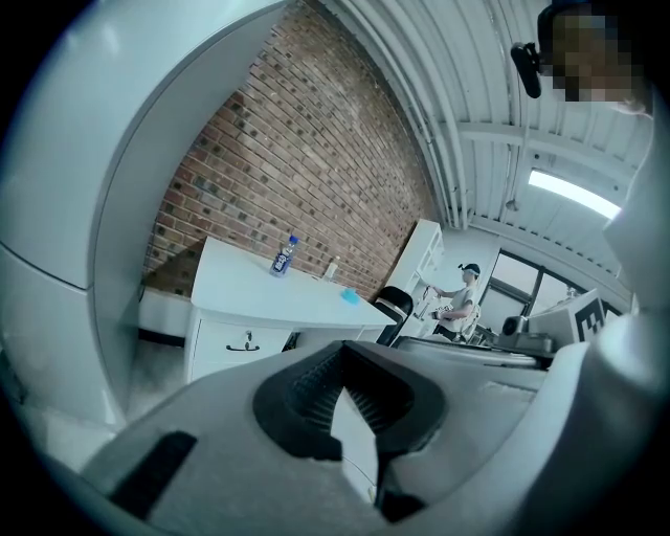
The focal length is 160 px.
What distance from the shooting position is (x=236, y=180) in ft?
2.193

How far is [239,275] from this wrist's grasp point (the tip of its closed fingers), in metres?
0.549

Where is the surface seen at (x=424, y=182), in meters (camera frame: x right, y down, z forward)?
(1.113, -1.079, 1.788)

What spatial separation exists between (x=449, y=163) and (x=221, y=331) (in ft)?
7.805

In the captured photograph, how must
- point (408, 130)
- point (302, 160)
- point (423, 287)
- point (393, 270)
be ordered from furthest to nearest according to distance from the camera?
1. point (423, 287)
2. point (393, 270)
3. point (408, 130)
4. point (302, 160)

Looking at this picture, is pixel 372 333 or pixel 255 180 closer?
pixel 255 180

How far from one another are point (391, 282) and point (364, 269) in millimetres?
473

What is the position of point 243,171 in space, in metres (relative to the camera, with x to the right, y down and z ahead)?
(-0.491, -0.483, 0.670)

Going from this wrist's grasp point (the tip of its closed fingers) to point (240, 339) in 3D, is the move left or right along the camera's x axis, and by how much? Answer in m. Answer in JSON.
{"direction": "left", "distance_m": 0.327}

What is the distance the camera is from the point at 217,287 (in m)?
0.371

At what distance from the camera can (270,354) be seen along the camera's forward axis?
0.536 meters

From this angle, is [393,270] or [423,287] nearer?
[393,270]

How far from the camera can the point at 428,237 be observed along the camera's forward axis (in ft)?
5.803

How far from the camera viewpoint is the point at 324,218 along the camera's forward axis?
3.596 ft

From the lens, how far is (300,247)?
1.073 m

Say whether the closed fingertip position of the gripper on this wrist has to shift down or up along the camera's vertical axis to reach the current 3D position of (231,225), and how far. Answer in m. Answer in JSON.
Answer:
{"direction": "up", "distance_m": 0.266}

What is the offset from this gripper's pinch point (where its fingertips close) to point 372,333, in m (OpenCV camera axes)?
(0.249, 0.479, 1.054)

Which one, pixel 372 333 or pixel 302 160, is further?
pixel 372 333

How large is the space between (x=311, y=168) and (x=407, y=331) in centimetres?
177.4

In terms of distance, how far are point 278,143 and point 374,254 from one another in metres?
1.290

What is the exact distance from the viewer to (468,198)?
6.953ft

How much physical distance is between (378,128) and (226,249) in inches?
55.48

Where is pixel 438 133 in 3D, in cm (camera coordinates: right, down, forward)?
(100.4, -134.1, 117.2)

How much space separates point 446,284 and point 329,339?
2.499 metres

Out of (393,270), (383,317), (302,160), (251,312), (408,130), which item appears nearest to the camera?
(251,312)

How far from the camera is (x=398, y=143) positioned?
1240 millimetres

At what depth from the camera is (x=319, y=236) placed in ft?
3.719
